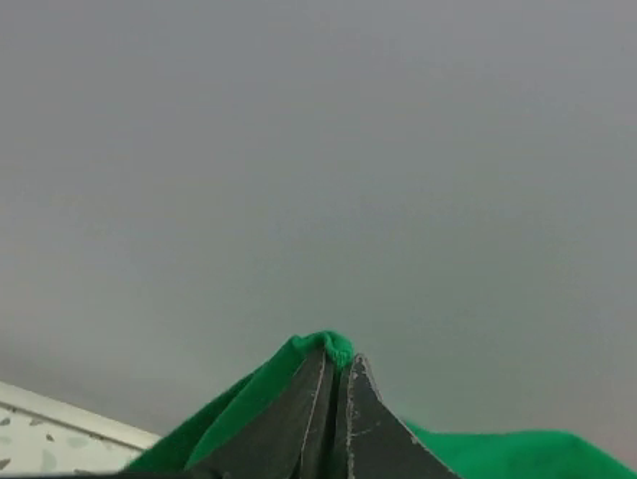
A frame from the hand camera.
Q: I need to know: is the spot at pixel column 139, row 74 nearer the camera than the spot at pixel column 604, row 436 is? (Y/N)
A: Y
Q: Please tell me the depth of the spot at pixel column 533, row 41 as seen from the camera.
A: 330 mm
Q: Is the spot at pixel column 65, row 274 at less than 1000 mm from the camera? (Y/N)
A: Y
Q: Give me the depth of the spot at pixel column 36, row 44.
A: 356 mm
